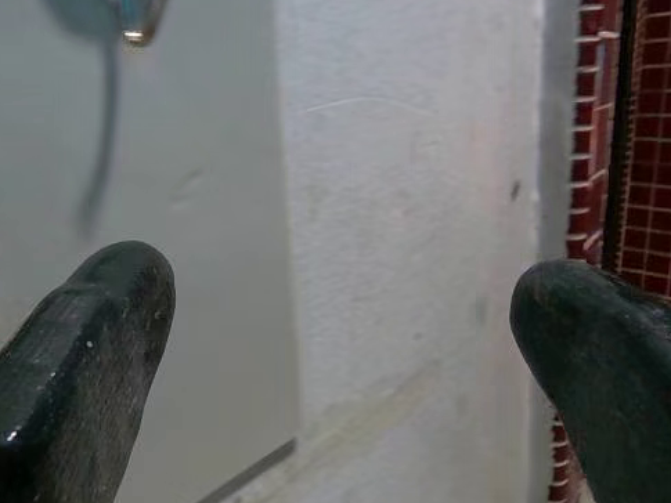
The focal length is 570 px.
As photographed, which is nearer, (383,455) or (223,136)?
(223,136)

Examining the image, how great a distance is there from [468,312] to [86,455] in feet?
1.148

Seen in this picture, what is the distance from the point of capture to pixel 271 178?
227 mm

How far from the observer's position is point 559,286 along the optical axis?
3.58 inches

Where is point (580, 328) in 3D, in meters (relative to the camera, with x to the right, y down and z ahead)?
(0.035, 0.011, 0.084)

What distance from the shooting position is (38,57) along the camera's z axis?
147mm

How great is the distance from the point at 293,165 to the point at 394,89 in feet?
0.273

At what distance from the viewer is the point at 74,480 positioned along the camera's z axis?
0.063m

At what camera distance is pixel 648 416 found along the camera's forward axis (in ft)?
0.232

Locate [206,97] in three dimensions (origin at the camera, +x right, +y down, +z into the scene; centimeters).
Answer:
(-4.5, -5.4, 19.3)

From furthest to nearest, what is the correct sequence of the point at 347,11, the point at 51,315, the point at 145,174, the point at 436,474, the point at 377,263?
the point at 436,474, the point at 377,263, the point at 347,11, the point at 145,174, the point at 51,315

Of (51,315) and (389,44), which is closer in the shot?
(51,315)

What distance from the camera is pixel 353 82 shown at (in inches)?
10.32

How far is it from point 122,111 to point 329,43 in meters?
0.110

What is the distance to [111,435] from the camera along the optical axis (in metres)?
0.074

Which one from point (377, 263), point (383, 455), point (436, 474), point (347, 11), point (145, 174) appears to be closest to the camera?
point (145, 174)

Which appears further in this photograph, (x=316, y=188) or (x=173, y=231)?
(x=316, y=188)

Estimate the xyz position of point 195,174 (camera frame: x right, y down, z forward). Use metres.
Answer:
(-0.049, -0.027, 0.195)

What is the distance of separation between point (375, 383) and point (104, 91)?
0.218 meters

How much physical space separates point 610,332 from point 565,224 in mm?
396

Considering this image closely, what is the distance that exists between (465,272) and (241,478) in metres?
0.203

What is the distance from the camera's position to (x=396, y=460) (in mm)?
355

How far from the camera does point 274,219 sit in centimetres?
23.2
